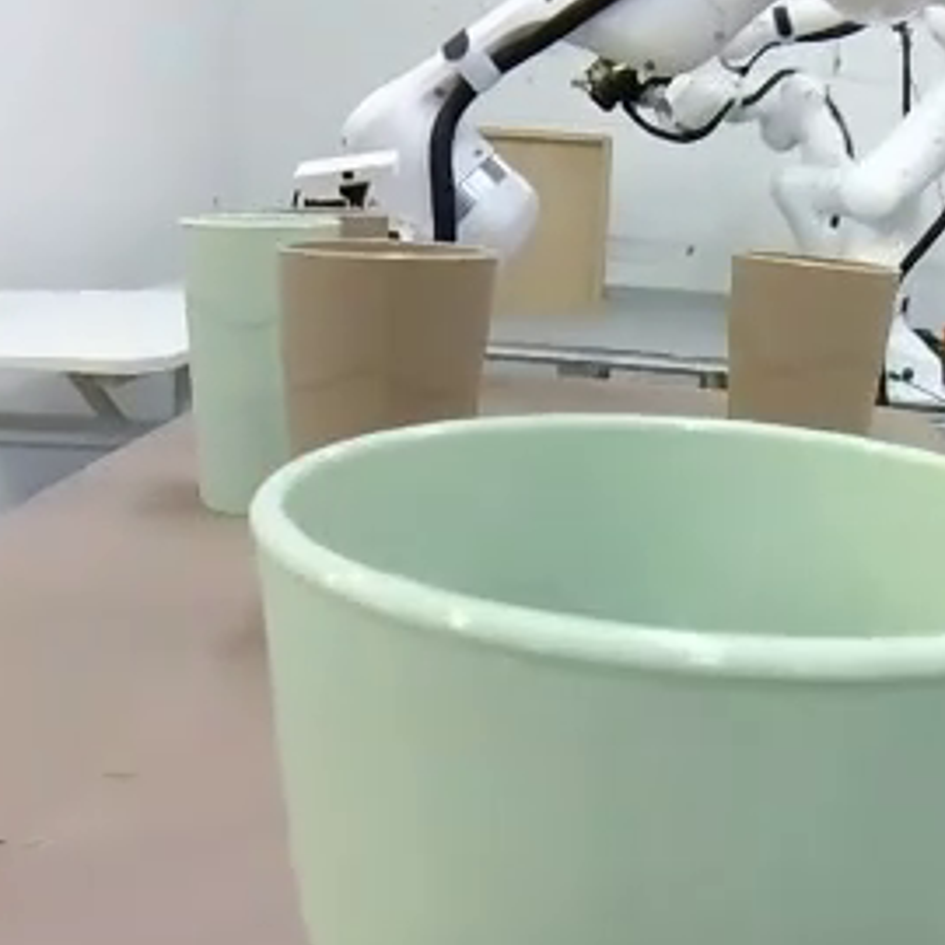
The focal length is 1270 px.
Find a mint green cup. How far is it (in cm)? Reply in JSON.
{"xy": [694, 726], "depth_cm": 7.4}
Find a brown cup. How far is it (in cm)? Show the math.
Pixel: (383, 323)
Opposite edges: (284, 347), (486, 340)
Span in the image = sqrt((486 - 284)^2 + (347 - 340)^2) = 202 px
Real span: about 7.7 cm
Depth = focal length * real span / span in the image = 1270 * 7.7 / 202 = 48.4 cm
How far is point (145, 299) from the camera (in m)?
1.681
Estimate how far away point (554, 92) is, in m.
3.358
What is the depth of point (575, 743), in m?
0.075
